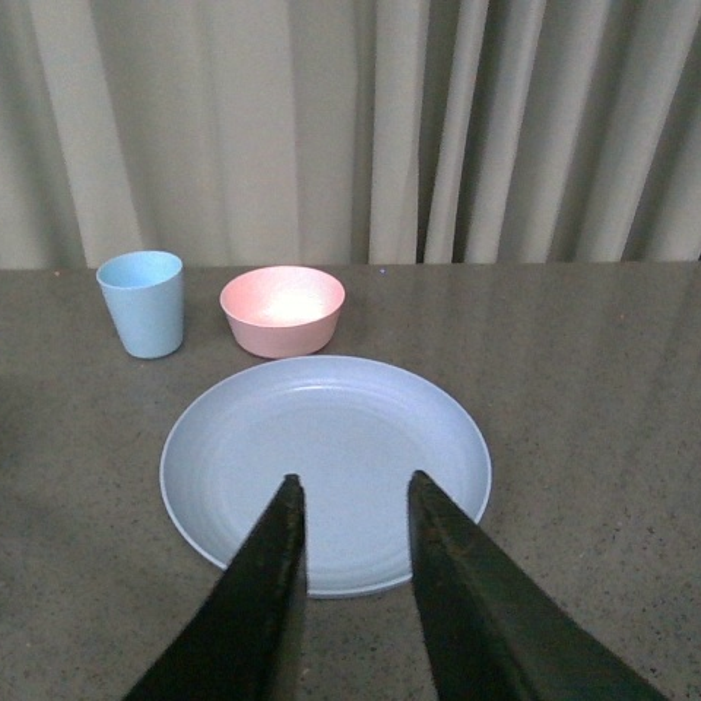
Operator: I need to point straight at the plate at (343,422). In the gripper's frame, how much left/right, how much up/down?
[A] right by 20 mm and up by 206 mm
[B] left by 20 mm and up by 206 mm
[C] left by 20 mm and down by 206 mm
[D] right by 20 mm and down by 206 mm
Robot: [D] right by 20 mm and down by 206 mm
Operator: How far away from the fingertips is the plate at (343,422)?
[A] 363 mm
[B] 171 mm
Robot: [A] 363 mm
